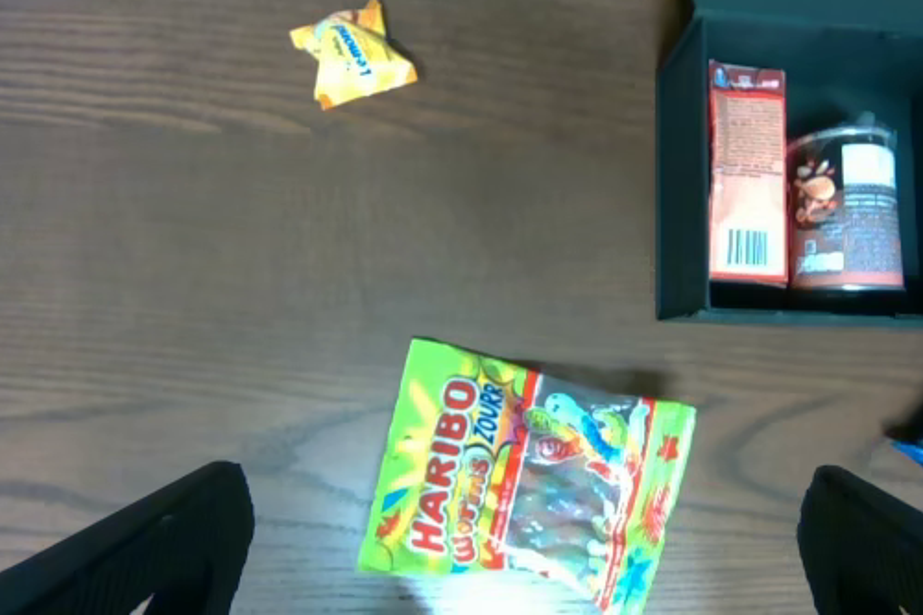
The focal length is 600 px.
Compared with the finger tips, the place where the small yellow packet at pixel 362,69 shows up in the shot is higher.
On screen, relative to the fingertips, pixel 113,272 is higher.
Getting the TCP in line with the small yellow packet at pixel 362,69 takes 10.2 cm to the left and 2.7 cm up.
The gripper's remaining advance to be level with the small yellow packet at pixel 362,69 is 33.0 cm.
